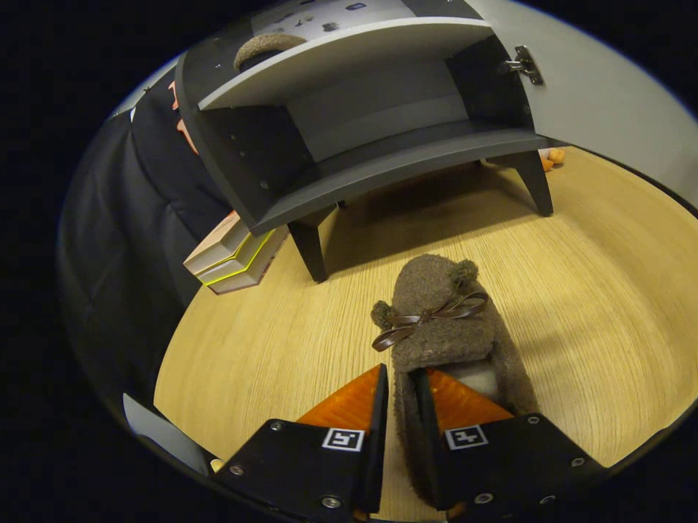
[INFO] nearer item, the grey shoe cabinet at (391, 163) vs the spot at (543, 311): the spot at (543, 311)
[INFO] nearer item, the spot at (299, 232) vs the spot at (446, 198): the spot at (299, 232)
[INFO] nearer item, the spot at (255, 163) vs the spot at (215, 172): the spot at (215, 172)
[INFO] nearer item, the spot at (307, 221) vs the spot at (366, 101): the spot at (307, 221)
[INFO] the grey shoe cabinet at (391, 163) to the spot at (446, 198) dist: 7 inches
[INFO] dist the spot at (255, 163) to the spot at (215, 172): 3 inches
